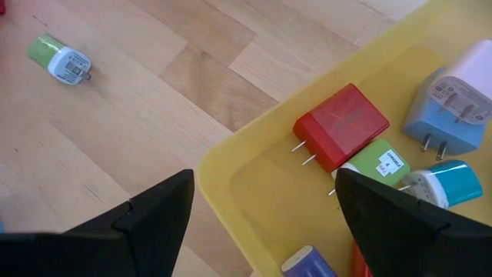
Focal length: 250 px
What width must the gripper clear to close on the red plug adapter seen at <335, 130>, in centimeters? 5.8 cm
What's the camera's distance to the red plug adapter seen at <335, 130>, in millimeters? 183 mm
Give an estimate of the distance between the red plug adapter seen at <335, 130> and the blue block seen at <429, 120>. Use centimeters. 6.8 cm
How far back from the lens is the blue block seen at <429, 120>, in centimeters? 18.0 cm
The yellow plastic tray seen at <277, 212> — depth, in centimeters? 19.6 cm
